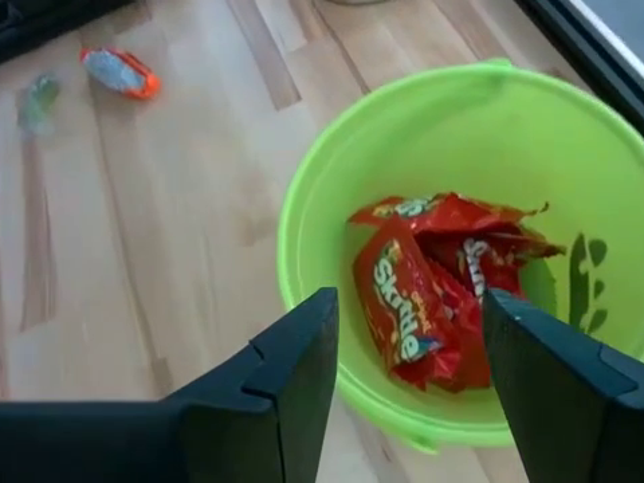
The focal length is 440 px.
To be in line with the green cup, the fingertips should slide 1.1 inches left.
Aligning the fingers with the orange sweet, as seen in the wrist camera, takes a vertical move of 2.4 inches up.
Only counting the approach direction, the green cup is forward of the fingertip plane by 4.0 inches.
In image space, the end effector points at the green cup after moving up.
